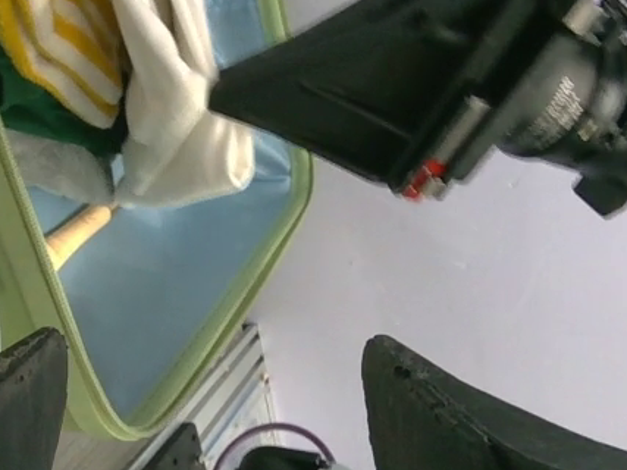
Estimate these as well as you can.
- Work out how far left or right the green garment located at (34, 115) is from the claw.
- Left 9.7 cm
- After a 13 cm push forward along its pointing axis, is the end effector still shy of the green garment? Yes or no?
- Yes
